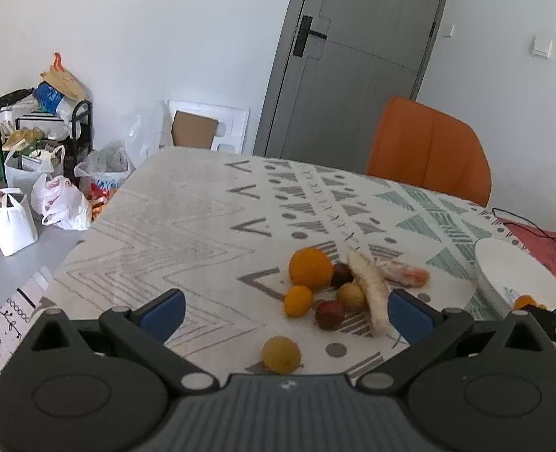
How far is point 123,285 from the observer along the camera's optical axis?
227 millimetres

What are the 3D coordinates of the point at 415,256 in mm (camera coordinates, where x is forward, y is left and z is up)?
(361, -173, -39)

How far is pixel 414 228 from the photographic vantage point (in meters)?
0.425

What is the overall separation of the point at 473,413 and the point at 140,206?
13.74 inches

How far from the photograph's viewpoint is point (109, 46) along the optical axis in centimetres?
128.2

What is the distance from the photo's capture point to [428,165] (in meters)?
0.844

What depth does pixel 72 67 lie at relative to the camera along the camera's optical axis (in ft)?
4.242

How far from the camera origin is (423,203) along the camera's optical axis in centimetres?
51.9

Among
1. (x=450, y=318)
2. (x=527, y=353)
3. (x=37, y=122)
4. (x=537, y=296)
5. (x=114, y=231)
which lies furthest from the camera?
(x=37, y=122)

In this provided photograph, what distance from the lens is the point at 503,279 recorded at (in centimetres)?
35.5

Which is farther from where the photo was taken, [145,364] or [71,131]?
[71,131]

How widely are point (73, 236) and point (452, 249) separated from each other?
1442mm

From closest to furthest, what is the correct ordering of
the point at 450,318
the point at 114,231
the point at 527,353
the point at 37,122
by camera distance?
the point at 527,353
the point at 450,318
the point at 114,231
the point at 37,122

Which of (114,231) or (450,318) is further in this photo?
(114,231)

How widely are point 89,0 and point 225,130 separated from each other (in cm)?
115.6

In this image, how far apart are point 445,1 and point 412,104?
125.9 centimetres

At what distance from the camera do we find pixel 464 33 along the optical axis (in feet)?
3.849

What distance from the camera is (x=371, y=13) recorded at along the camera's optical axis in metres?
1.335

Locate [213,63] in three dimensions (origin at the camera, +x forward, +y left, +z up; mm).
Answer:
(1443, 346, 852)

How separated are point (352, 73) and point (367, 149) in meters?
0.477

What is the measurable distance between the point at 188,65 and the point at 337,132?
36.38 inches

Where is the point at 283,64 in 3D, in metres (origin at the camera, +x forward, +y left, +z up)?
(1.474, -0.023, 0.852)

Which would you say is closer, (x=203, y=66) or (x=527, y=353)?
(x=527, y=353)
